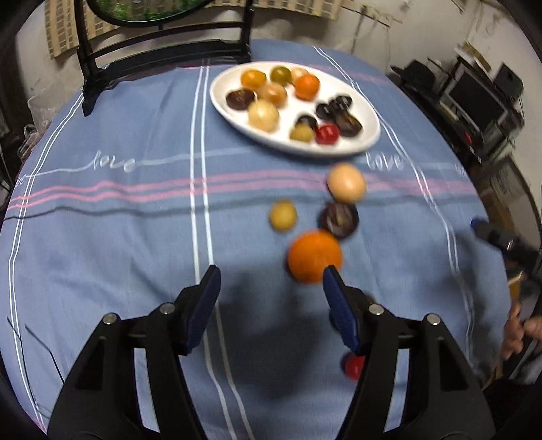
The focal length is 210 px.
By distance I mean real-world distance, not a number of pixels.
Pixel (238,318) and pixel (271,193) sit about 4.9 inches from each other.
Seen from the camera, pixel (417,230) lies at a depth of 8.4 inches.
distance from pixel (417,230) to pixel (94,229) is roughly 14.6 inches
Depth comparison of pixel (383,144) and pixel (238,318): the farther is pixel (383,144).
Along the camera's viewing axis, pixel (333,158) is 9.9 inches out.
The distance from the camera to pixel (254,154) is 9.2 inches.
